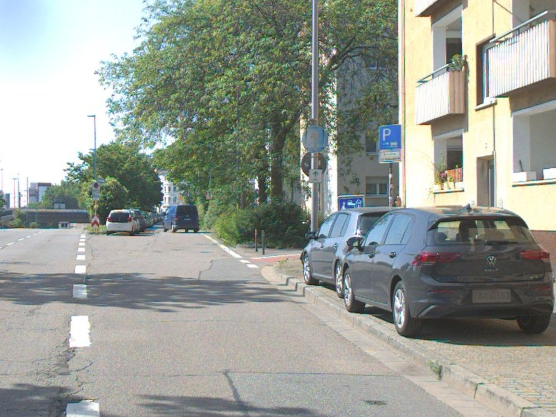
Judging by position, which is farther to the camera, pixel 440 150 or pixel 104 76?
pixel 104 76

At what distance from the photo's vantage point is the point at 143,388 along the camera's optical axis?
8.10 meters

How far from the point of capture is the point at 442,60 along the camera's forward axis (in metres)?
25.8

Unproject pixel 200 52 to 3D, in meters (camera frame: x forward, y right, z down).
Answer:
(41.02, -3.33, -6.47)

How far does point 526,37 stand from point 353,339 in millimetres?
8829

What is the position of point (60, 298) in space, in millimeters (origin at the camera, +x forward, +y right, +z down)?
(15860, -3677, 1457)

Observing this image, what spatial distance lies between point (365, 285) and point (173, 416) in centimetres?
649

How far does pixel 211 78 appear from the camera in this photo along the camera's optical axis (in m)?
43.7

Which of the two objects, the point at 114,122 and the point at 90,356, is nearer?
the point at 90,356

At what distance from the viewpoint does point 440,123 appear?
25.2m

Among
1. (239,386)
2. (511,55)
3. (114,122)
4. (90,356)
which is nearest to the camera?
(239,386)

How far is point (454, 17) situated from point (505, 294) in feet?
53.9

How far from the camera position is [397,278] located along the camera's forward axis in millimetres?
11526

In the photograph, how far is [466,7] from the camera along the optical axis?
22962mm

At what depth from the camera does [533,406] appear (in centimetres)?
742

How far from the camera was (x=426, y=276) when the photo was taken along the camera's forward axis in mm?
10925

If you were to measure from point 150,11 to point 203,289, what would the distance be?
26.3 metres

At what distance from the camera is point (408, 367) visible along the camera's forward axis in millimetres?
9841

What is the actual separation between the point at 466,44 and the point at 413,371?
14.7 metres

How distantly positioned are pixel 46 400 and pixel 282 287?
11630mm

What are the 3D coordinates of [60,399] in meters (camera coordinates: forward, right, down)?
(7.60, -1.77, 1.48)

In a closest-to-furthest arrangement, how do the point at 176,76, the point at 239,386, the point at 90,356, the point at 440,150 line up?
the point at 239,386
the point at 90,356
the point at 440,150
the point at 176,76

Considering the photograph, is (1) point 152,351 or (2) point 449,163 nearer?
(1) point 152,351
